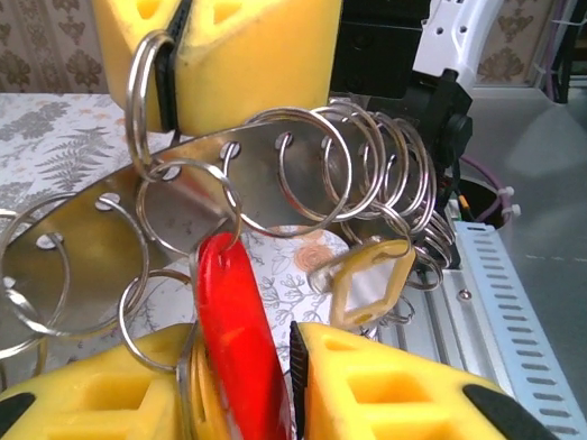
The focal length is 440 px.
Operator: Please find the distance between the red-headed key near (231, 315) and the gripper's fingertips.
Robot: 2.3 cm
